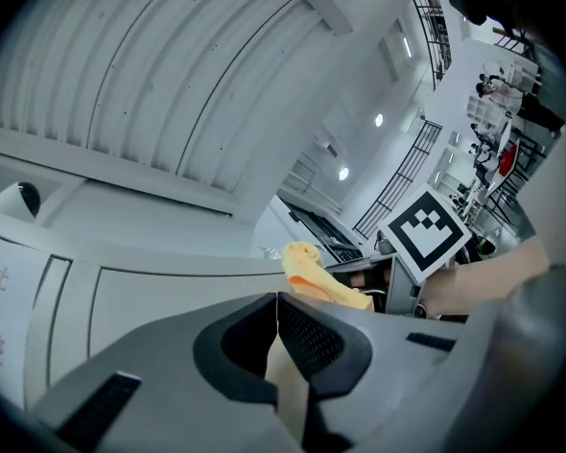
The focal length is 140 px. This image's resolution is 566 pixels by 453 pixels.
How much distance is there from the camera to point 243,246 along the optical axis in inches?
40.09

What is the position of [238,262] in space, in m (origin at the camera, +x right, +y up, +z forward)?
(-0.063, -0.052, 0.199)

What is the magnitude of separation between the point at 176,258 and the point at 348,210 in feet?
23.81

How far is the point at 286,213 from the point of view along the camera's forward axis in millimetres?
2237

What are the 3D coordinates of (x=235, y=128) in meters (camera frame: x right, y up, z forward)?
(-0.361, 0.759, 0.951)

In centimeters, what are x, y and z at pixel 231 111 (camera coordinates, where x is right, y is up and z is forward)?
(-37.2, 84.7, 85.9)

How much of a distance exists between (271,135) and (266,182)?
36.8 cm

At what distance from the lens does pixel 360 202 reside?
6.26 metres

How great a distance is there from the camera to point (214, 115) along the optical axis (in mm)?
821

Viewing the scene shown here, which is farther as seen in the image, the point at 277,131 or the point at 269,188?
the point at 269,188

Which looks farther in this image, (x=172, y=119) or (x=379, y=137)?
(x=379, y=137)

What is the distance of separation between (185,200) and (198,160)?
1.085ft

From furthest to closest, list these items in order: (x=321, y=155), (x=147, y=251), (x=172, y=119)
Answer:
(x=321, y=155) > (x=172, y=119) > (x=147, y=251)

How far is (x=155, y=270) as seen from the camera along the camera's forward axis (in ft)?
0.38

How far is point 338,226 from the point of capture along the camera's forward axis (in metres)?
5.88

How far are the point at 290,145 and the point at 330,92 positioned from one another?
544mm

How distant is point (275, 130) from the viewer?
966 millimetres

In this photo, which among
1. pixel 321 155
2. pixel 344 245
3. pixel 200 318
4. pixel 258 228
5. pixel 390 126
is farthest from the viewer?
pixel 390 126

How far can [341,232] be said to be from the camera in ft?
18.79

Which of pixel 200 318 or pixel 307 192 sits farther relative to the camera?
pixel 307 192

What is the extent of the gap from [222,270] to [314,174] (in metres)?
5.39

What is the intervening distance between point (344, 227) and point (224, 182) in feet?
17.84

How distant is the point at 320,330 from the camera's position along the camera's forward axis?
2.60 inches
